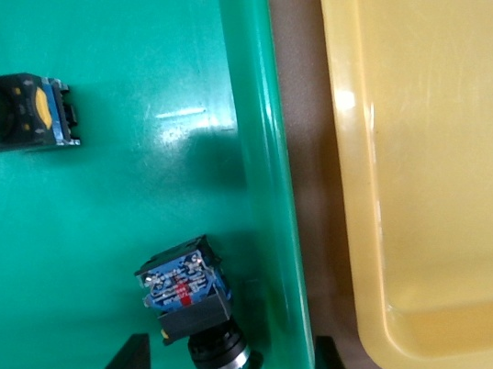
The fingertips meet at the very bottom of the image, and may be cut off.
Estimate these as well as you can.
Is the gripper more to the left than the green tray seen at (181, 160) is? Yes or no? No.
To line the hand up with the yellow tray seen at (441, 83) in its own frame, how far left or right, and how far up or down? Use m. Move the gripper 0.102 metres right and 0.127 metres up.
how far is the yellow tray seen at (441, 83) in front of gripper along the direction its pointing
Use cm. Approx. 2.5 centimetres.
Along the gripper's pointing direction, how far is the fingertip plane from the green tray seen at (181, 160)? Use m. It's 0.030 metres.
